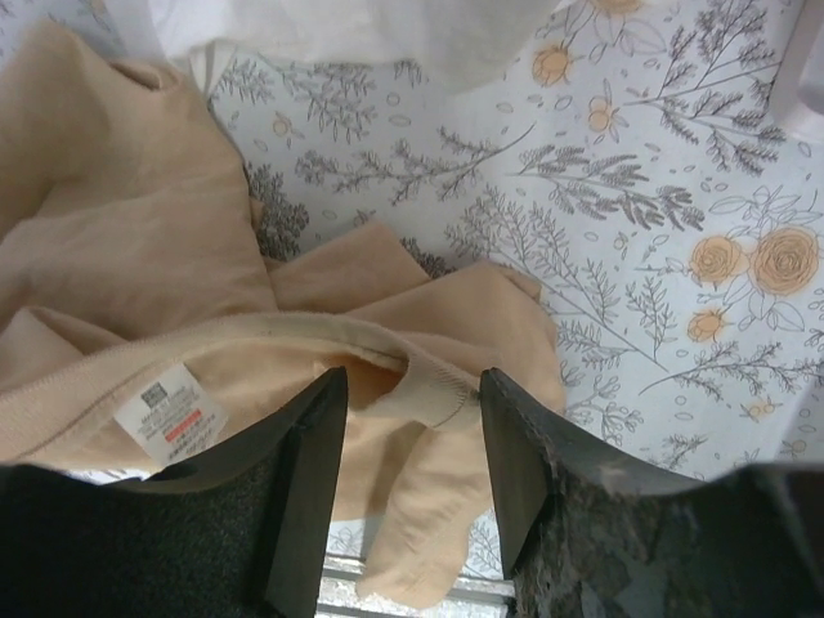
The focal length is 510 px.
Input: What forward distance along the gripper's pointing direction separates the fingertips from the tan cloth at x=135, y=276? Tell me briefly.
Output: About 7.1 centimetres along the axis.
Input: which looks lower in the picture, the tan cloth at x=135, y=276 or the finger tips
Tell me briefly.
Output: The finger tips are lower in the picture.
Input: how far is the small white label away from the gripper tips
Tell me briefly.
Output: The fingertips are 7.6 centimetres from the small white label.
